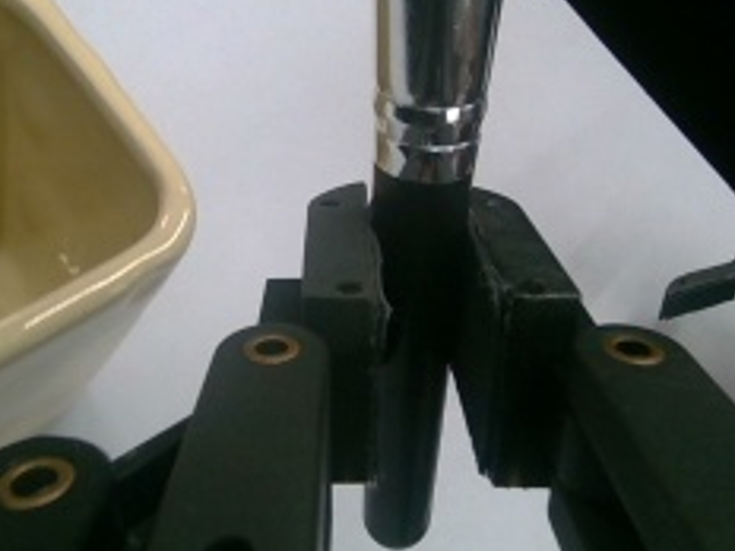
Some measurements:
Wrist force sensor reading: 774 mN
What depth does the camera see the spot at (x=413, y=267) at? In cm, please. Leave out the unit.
9.3
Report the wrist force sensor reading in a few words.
774 mN
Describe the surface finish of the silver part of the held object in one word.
Shiny
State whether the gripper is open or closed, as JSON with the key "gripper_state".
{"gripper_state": "closed"}
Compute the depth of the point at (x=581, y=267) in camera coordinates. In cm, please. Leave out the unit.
39.7
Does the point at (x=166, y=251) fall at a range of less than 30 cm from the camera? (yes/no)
Yes
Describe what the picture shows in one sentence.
A black robotic gripper holds a black rod-like handle with a shiny silver section above a white surface, with a cream-coloured container to the left.
